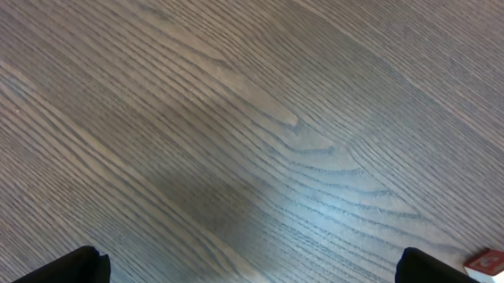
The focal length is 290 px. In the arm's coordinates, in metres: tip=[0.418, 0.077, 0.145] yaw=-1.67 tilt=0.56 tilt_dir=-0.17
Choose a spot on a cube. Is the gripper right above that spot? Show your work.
Cube: pixel (496, 268)
Where the gripper would land: (233, 218)
Offset right in the image ≈ 0.205 m
Offset up in the image ≈ -0.035 m
Image right, in the arm's axes = (cos(yaw), sin(yaw)) = (cos(-1.67), sin(-1.67)) = (-0.099, -0.995)
Image up, in the arm's axes = (-sin(yaw), cos(yaw)) = (0.995, -0.099)
Move = offset right × image right + offset up × image up = 0.205 × (-0.099, -0.995) + (-0.035) × (0.995, -0.099) = (-0.055, -0.201) m
Target = tip + move = (0.418, 0.077) + (-0.055, -0.201) = (0.363, -0.124) m
Length of the move = √((-0.055)² + (-0.201)²) = 0.208 m
Lined up (within 0.02 m)? 0.208 ≥ 0.02, so no
